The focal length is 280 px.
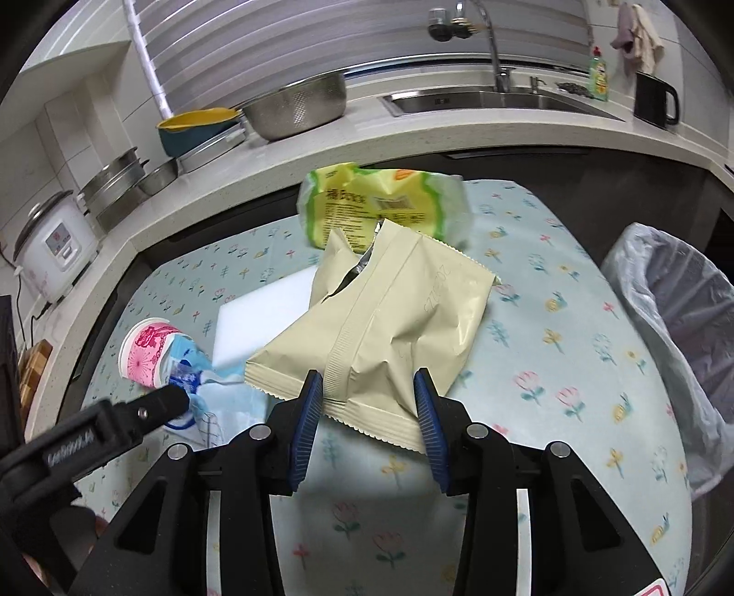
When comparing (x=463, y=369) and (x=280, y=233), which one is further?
(x=280, y=233)

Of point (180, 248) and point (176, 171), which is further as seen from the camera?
point (176, 171)

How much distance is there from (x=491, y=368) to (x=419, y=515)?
100 mm

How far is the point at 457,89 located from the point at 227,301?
87.6 cm

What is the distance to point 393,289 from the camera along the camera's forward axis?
0.130m

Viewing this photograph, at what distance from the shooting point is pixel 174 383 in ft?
0.499

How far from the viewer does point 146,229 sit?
1.344 ft

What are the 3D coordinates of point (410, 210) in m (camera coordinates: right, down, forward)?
(0.035, -0.082, 0.226)

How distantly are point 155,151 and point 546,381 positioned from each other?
1.266m

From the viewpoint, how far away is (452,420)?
0.276 feet

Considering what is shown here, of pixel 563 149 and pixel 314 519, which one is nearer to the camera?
pixel 314 519

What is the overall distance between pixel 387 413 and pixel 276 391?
0.183 feet

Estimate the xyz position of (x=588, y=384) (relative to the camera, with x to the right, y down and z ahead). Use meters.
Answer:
(0.142, 0.049, 0.139)

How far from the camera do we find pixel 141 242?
426 mm

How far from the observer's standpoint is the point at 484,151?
359 millimetres

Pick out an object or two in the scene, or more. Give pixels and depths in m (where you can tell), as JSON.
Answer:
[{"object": "kitchen counter", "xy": [413, 142], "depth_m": 0.351}, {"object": "yellow-green bag", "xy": [381, 202], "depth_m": 0.229}, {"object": "beige snack bag", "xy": [390, 330], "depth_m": 0.121}, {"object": "steel colander", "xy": [294, 106], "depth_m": 0.446}, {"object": "clear bag", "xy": [679, 330]}]

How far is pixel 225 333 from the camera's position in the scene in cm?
20.7

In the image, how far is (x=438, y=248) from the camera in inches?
5.77
